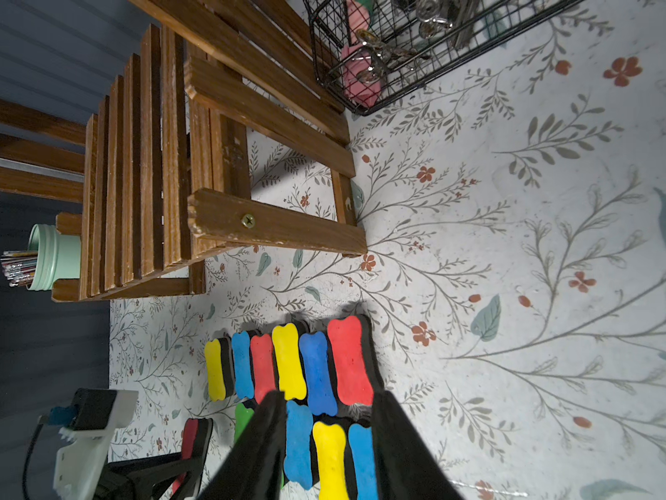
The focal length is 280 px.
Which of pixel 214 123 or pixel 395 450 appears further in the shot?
pixel 214 123

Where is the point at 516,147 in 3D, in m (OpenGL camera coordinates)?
(0.137, 0.072, -0.209)

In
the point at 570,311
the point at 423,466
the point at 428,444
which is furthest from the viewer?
the point at 428,444

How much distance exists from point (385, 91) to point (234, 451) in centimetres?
29.3

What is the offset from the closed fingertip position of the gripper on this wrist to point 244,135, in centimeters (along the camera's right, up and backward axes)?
(-5.9, 12.0, -8.8)

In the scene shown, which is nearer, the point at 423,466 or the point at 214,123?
the point at 423,466

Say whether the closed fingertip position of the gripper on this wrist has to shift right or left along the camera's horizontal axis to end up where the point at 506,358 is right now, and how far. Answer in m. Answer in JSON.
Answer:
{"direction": "right", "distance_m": 0.125}

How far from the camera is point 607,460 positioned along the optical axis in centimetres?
17.1

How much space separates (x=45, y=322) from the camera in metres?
0.606

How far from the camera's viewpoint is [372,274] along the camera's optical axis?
0.272 m

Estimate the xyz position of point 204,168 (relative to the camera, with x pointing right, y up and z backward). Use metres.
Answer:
(-0.081, 0.048, -0.176)

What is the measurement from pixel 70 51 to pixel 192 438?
61.0 cm

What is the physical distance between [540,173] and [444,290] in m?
0.104

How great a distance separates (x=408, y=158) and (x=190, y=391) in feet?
1.458

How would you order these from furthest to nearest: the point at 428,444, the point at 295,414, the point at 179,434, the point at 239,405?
1. the point at 179,434
2. the point at 239,405
3. the point at 295,414
4. the point at 428,444

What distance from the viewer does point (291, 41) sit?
23.7cm

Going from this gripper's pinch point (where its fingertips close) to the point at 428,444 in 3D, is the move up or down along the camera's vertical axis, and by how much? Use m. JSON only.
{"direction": "down", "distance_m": 0.098}

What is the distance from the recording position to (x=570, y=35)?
19.5cm

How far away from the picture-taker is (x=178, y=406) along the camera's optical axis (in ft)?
1.494

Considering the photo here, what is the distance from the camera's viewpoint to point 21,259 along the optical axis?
462 millimetres

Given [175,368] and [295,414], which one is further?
[175,368]

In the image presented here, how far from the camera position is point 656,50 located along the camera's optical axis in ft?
0.558

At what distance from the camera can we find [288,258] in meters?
0.340

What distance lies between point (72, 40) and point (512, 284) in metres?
0.706

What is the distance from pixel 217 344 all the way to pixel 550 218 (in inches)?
14.94

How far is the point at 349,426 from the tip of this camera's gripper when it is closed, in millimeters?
187

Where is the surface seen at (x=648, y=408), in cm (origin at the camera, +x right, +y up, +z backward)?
(18.0, -8.4, -16.3)
